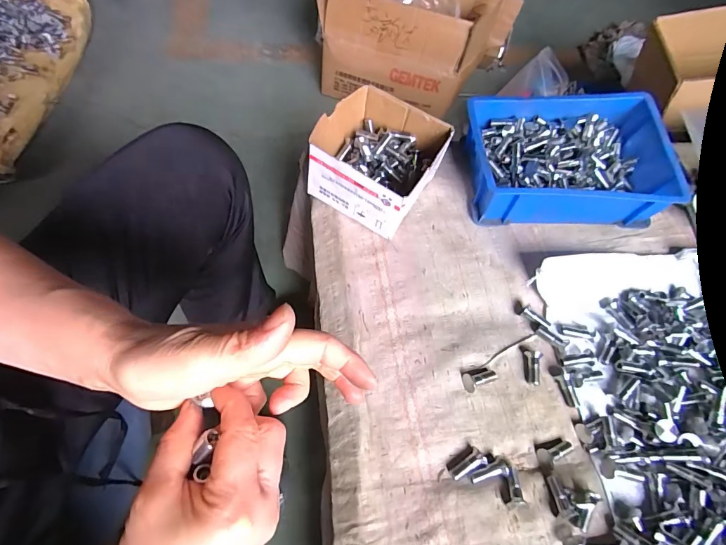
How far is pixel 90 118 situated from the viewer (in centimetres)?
97.2

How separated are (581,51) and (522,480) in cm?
161.5

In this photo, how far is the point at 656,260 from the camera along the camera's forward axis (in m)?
0.528

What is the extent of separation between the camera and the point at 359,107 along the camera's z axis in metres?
0.533

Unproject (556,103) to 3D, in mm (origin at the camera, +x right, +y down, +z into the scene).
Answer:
(269, -235, 545)

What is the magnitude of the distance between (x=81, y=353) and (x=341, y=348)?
0.436 feet

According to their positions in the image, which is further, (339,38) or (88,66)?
(88,66)

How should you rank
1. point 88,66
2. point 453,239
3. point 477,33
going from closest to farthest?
point 453,239
point 477,33
point 88,66

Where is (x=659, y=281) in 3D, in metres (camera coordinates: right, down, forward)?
(0.394, 0.013, 0.520)

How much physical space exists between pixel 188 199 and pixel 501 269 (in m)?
0.369

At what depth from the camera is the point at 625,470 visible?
38.9cm

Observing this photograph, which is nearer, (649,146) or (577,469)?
(577,469)

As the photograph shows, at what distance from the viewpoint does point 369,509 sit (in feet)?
1.134

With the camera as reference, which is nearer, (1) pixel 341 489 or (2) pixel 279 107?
(1) pixel 341 489

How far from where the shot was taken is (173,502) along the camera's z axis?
0.189 m

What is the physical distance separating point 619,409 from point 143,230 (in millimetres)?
514

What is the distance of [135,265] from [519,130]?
0.510 meters

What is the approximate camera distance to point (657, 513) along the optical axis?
36.6cm

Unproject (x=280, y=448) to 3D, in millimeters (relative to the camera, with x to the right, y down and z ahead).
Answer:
(-47, 100, 223)

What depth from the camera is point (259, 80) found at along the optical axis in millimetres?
1153

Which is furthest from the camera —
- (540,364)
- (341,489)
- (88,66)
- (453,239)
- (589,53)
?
(589,53)

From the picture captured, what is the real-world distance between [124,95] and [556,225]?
1119 mm

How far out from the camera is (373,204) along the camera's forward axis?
46.0 centimetres
